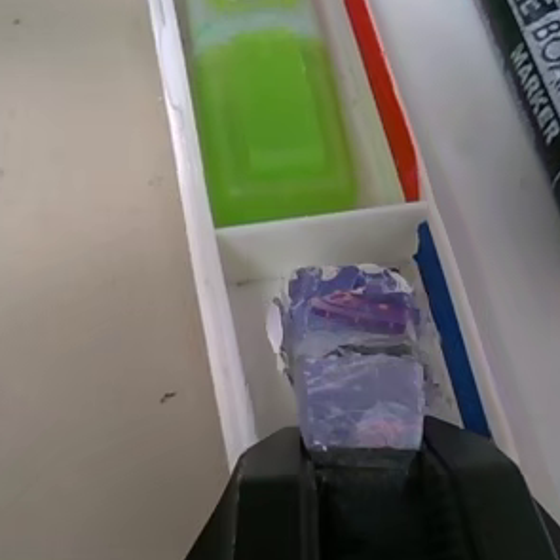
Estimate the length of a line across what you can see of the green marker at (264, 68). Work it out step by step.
Actual size: about 2.7 cm
Opposite edges: (190, 80), (327, 58)
Size in pixels = sqrt((327 - 190)^2 + (80 - 58)^2) = 139 px
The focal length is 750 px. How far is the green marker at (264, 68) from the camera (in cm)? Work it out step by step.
Depth = focal length * actual size / size in pixels = 750 * 2.7 / 139 = 14.6 cm
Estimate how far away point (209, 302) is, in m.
0.127
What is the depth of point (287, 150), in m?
0.134
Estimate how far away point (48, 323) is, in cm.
13.3
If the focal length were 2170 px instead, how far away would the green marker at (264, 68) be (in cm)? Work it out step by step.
Depth = focal length * actual size / size in pixels = 2170 * 2.7 / 139 = 42.2 cm
